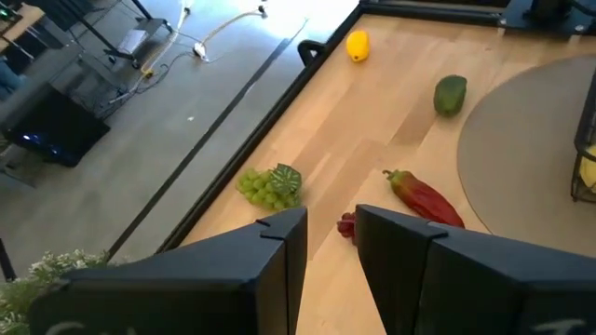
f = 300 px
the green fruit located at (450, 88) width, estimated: 2 in
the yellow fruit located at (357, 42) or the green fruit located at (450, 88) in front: the green fruit
